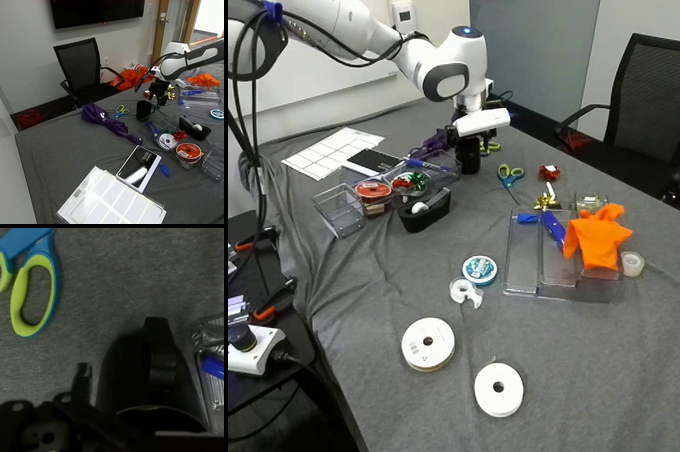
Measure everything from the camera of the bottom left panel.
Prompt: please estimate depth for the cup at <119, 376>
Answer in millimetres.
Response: 184 millimetres

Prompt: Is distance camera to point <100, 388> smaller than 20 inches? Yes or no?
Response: Yes

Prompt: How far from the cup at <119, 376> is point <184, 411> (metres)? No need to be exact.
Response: 0.05 metres

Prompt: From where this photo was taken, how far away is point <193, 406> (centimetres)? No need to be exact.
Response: 16 centimetres

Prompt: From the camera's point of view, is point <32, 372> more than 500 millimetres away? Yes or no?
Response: No

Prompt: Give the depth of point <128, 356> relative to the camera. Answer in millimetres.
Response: 199 millimetres

